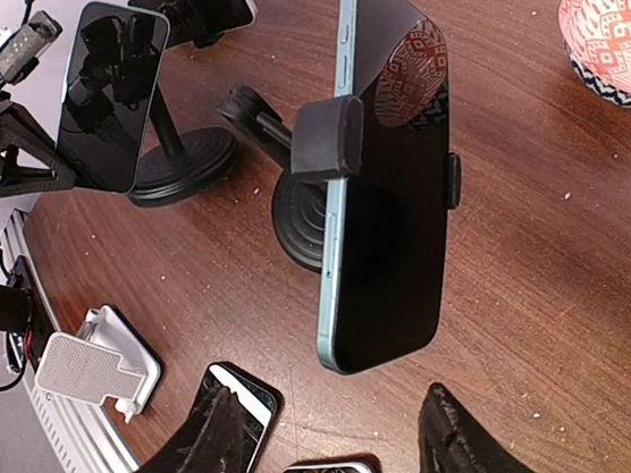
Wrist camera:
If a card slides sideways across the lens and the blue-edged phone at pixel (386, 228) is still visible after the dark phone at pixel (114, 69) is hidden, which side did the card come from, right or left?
Left.
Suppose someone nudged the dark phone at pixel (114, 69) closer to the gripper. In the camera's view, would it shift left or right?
Right.
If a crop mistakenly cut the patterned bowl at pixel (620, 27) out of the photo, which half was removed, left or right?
Right.
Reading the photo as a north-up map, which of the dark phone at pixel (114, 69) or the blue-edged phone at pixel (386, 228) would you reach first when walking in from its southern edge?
The blue-edged phone.
